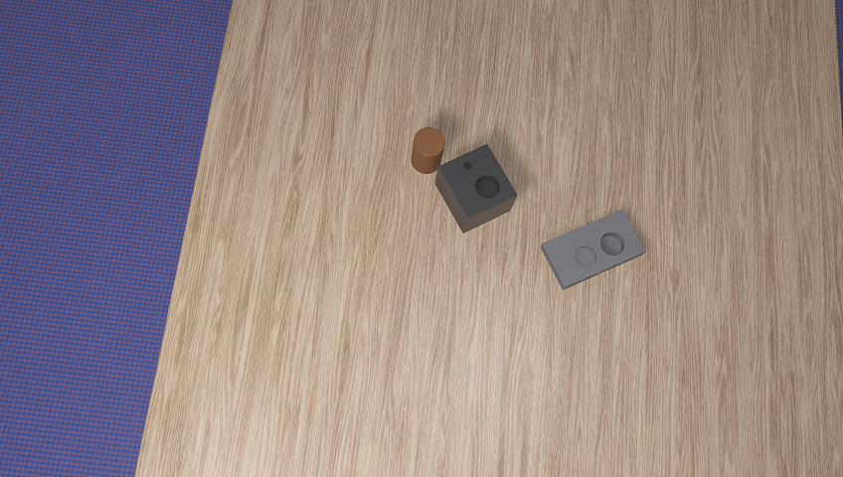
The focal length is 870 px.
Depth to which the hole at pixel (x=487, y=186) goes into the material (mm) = 19
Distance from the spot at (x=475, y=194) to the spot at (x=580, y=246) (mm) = 146
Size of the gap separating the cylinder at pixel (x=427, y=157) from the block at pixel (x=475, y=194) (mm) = 14
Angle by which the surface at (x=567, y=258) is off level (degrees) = 0
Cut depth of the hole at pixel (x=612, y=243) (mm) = 14
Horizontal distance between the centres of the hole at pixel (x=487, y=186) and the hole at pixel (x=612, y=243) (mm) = 167
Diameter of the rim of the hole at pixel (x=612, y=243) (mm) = 30
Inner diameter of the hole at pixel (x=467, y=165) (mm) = 10
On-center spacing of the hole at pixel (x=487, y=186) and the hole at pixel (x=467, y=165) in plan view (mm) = 35
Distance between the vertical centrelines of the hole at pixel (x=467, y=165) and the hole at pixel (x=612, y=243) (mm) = 197
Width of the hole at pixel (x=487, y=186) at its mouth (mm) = 30
